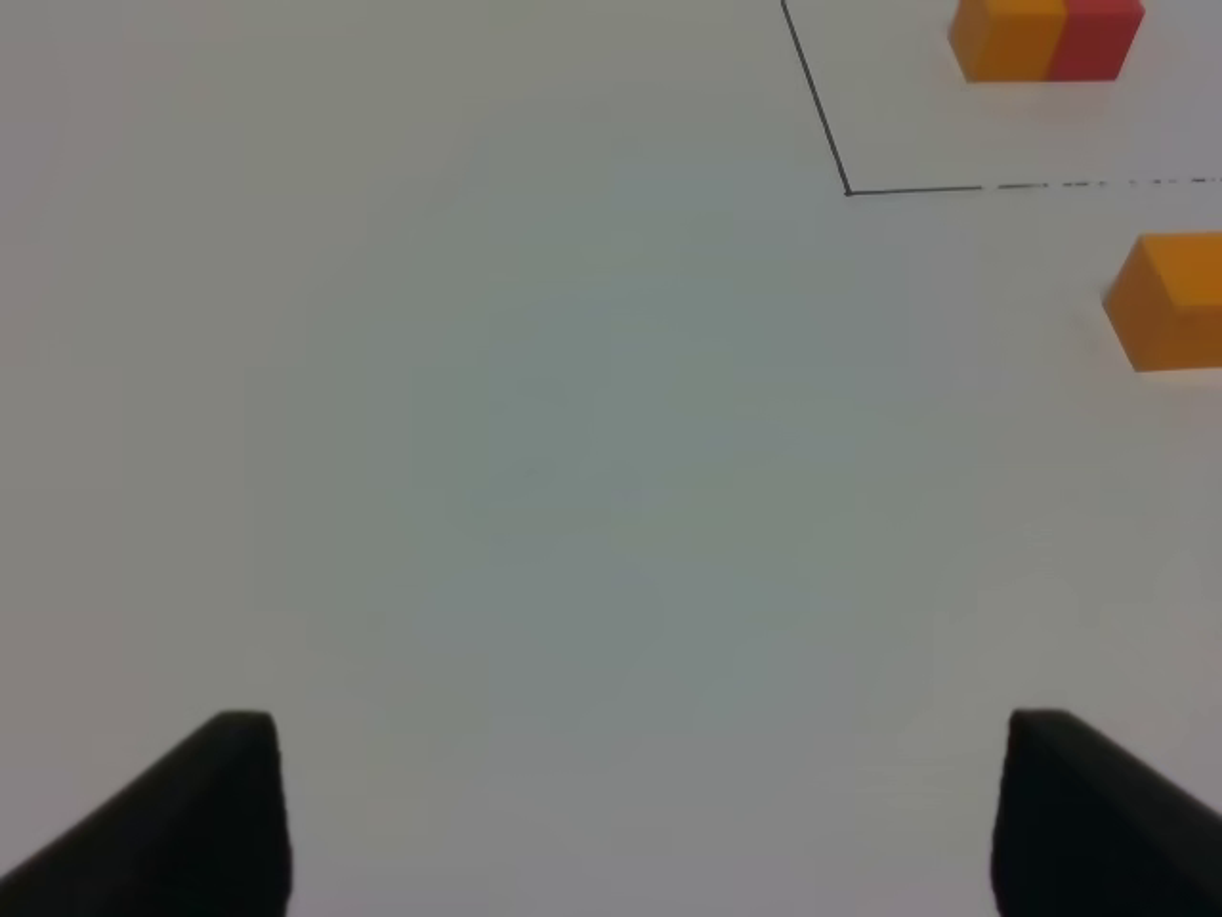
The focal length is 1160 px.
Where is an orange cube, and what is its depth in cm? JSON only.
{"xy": [1169, 300], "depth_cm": 43.6}
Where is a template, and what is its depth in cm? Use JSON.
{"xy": [917, 115], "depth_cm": 55.4}
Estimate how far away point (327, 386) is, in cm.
44.4
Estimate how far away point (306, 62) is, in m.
0.568
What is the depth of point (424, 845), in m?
0.336
